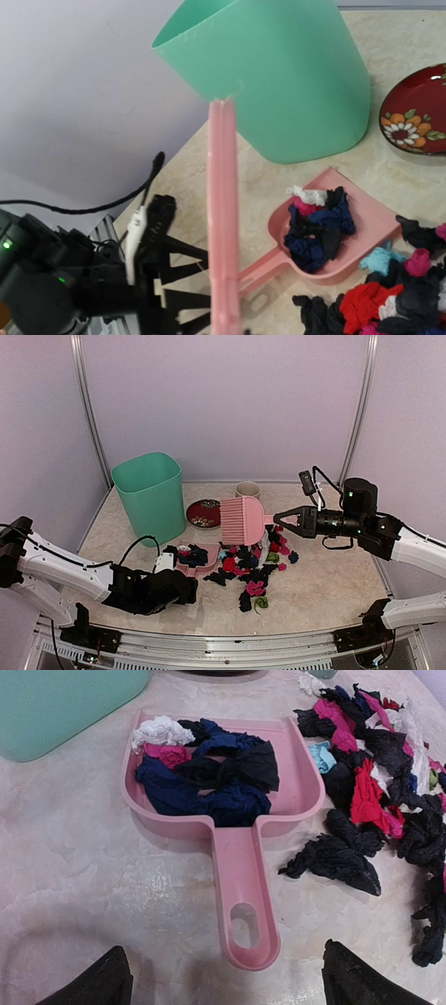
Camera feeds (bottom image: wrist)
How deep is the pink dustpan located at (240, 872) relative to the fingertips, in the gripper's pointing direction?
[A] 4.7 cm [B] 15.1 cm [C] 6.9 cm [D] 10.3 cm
[A] 4.7 cm
